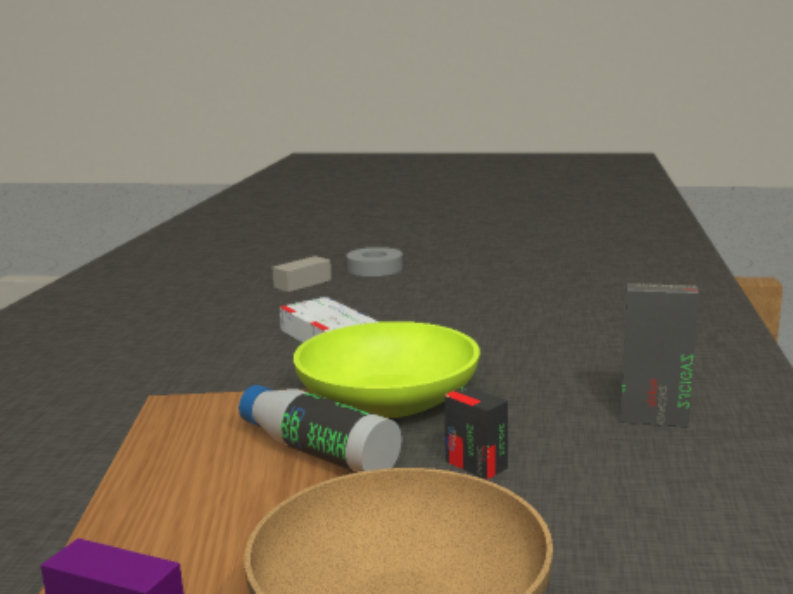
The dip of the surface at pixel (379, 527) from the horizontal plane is 42 deg.
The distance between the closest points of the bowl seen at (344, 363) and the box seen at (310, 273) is 27 cm.
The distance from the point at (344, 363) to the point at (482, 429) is 21 cm.
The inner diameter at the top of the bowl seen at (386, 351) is 14 cm.
